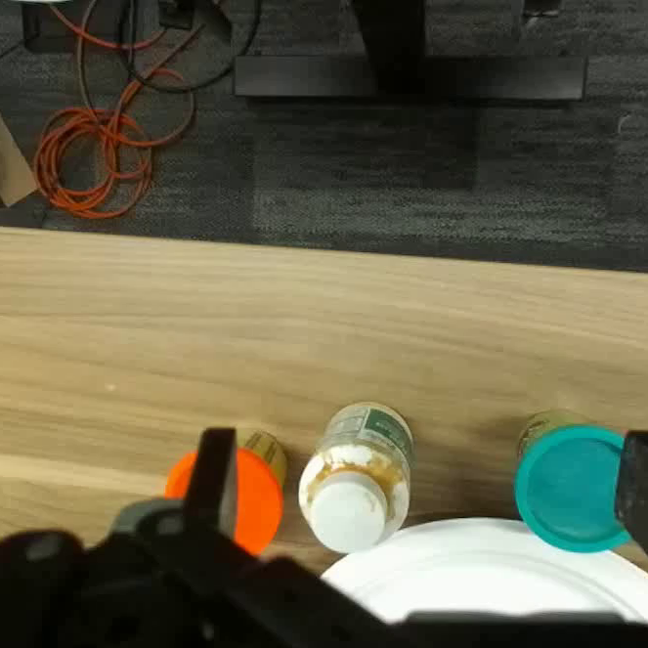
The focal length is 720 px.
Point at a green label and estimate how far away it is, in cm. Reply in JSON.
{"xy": [382, 428], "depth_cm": 30.0}
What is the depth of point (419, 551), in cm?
32.9
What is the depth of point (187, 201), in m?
1.44
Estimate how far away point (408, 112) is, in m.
1.33
